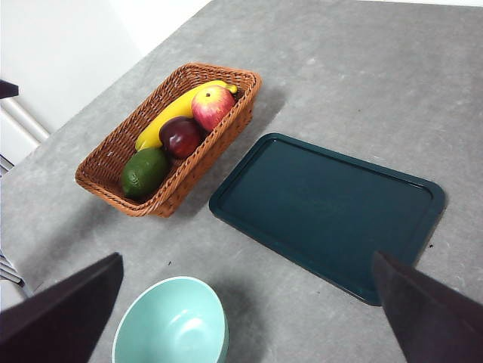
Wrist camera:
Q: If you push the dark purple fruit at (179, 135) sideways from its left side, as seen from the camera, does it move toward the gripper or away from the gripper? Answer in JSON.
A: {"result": "toward the gripper"}
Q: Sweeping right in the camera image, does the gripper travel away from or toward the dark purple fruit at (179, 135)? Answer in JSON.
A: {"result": "away from"}
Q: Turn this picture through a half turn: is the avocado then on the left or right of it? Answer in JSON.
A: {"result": "right"}
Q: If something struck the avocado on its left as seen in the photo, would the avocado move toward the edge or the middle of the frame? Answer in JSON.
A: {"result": "the middle"}
